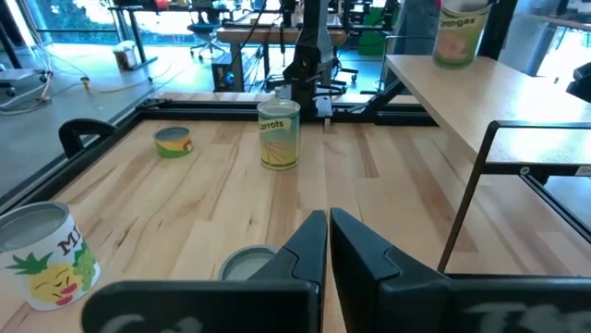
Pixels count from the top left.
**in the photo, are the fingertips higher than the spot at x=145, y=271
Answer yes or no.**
Yes

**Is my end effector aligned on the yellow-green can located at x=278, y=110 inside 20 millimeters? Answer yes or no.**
No

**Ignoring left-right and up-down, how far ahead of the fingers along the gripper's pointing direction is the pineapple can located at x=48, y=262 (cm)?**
12.1 centimeters

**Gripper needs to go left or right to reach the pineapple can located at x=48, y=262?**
Left

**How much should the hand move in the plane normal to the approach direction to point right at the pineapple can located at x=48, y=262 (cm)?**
Left: 23.2 centimeters / down: 11.1 centimeters

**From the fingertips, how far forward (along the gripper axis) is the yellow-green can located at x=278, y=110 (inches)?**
14.4 inches

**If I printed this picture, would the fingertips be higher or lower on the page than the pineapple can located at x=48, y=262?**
Higher

